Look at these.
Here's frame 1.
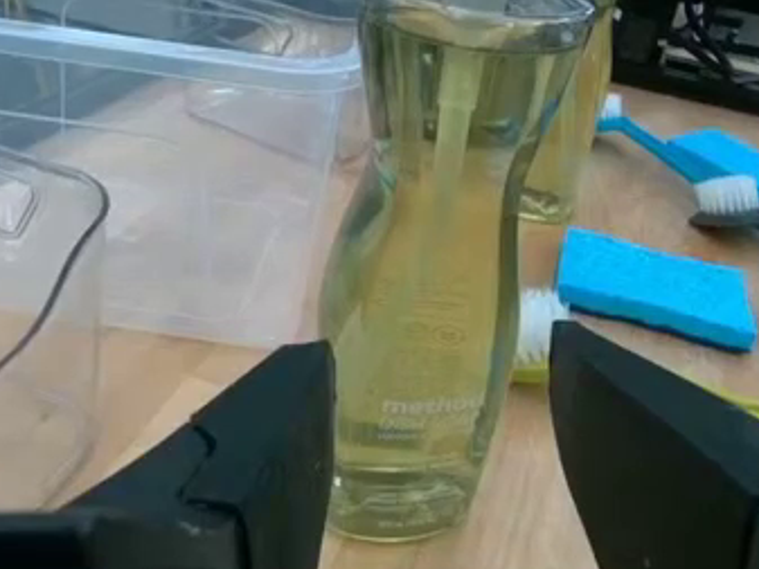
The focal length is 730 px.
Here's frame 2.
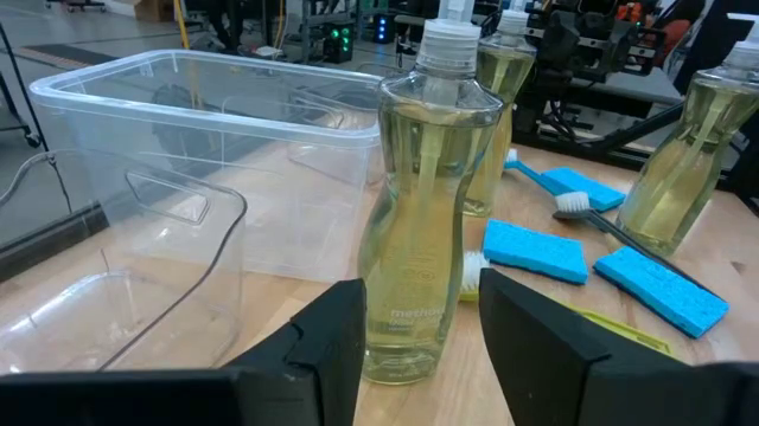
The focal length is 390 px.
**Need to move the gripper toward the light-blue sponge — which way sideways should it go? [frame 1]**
Right

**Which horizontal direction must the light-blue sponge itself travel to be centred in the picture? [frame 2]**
Left

